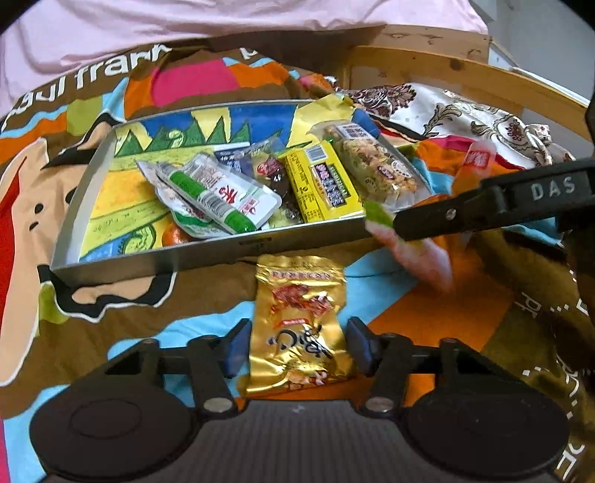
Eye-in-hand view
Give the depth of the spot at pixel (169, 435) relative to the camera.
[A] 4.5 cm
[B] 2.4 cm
A
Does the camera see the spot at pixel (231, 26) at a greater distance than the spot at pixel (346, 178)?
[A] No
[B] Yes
B
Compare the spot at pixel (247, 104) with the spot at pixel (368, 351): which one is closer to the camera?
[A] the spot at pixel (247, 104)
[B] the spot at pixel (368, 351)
B
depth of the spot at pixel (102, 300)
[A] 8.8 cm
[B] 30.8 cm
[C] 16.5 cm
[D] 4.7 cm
C
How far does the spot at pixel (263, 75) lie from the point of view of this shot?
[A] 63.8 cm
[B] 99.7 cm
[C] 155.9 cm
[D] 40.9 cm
D
